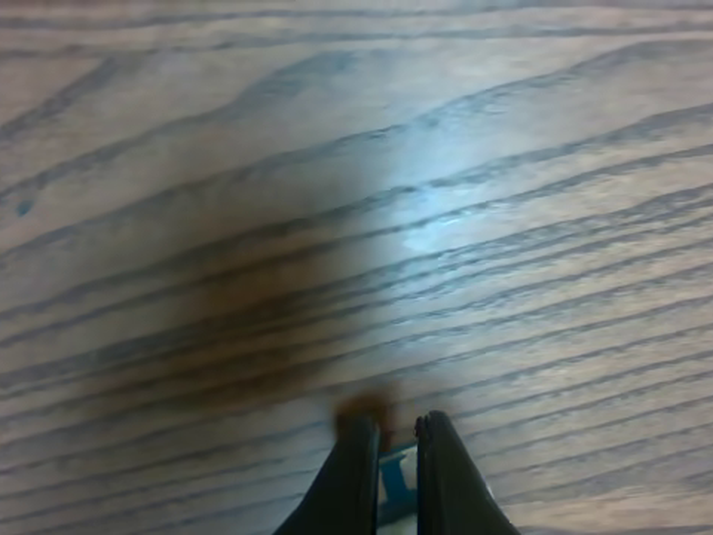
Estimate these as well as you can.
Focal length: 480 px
Work out how far the spot at 633,94 is from the camera's viewpoint. (Unit: cm)
12.1 cm.
How far back from the lens is the spot at 131,404? (Unit: cm)
11.8 cm.
From the spot at 131,404, how far is the spot at 633,94? (Unit: cm)
14.8 cm.
